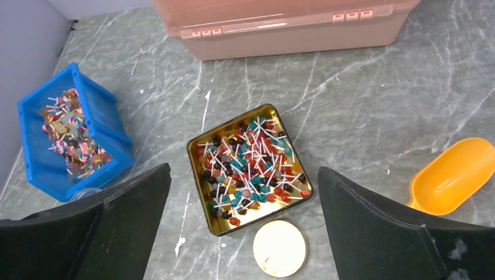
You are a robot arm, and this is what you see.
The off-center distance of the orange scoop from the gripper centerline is 27.9 cm right.
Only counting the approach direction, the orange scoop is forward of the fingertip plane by 9.9 cm.
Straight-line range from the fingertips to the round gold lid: 28.6 cm.
